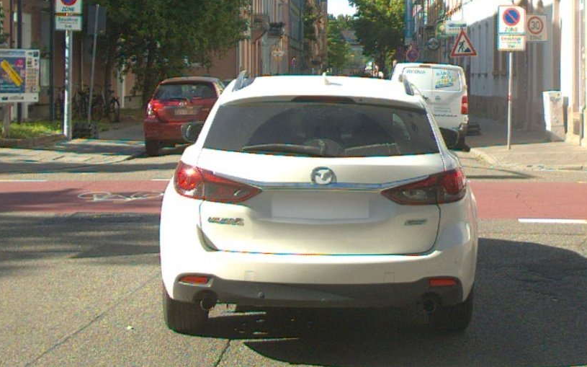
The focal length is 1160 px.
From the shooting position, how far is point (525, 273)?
892 centimetres

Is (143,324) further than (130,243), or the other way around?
(130,243)

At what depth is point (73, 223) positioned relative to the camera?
1168 centimetres

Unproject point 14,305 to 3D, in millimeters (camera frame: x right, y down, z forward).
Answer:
(-1780, 734, 7788)

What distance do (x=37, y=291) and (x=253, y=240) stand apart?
2722 mm

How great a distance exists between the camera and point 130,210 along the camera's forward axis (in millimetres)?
12827

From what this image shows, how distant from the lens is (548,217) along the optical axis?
39.1 feet

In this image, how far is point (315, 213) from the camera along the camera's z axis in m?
5.95

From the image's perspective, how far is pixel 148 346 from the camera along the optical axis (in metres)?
6.06

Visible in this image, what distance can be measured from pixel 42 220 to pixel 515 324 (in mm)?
6231

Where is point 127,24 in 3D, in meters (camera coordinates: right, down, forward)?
(-5.30, -4.88, 37.80)

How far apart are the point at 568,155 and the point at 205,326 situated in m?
17.1

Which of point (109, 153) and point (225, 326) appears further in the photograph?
point (109, 153)

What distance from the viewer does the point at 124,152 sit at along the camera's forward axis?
24.1 m

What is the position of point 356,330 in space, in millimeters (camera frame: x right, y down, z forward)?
(324, 706, 5962)

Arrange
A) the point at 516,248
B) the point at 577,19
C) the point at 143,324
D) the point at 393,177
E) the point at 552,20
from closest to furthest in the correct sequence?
the point at 393,177 < the point at 143,324 < the point at 516,248 < the point at 577,19 < the point at 552,20

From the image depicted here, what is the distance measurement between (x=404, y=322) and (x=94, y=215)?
637cm

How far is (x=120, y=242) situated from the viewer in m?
10.4

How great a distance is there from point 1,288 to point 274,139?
295 centimetres

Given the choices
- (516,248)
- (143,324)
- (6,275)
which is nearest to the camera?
(143,324)

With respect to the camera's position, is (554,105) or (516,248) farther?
(554,105)

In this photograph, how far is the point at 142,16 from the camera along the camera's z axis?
35406mm

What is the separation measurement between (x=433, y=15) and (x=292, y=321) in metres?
70.0
